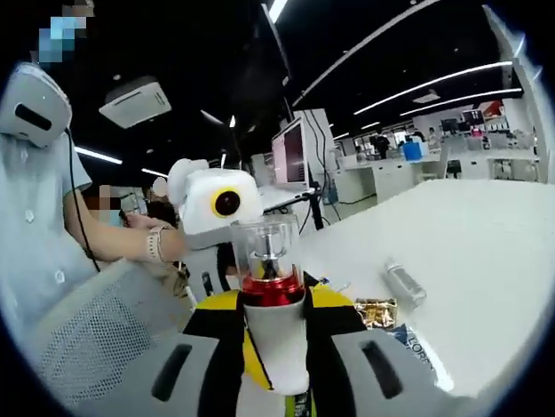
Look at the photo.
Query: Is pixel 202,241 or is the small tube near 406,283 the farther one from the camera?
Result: the small tube near 406,283
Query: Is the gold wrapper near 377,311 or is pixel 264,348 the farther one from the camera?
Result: the gold wrapper near 377,311
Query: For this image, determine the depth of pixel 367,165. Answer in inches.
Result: 112.1 inches
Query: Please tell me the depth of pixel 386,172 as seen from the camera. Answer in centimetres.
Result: 243.0 centimetres
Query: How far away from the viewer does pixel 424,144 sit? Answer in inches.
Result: 85.7 inches
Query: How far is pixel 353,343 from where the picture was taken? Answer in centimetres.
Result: 5.1 centimetres
